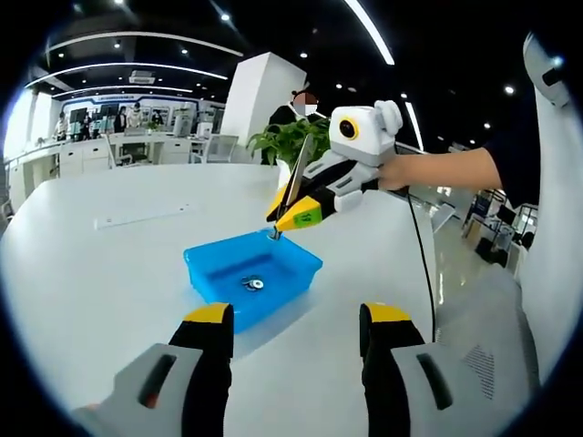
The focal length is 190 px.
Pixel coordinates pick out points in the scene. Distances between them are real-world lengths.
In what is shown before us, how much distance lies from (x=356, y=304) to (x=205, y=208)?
42.4 cm

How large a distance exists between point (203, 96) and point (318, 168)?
21.173 feet

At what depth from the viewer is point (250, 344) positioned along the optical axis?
7.07 inches

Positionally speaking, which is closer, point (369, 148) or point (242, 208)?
point (369, 148)

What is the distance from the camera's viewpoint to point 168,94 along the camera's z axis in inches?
152.82

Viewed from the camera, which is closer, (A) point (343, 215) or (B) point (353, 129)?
(B) point (353, 129)

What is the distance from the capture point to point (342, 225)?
0.595m

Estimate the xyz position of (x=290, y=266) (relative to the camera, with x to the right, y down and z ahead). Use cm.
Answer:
(-0.9, 7.8, 32.1)

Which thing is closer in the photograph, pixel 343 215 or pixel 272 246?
pixel 272 246

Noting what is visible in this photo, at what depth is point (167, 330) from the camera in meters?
0.156

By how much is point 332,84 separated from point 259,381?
15.183 ft

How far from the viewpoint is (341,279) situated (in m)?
0.334

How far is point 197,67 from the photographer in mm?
3197

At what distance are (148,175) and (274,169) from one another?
2.687 ft

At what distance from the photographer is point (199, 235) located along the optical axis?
35.3 cm

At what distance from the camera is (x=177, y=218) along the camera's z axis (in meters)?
0.386

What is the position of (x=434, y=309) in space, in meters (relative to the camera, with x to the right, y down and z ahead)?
(0.283, 0.183, 0.283)
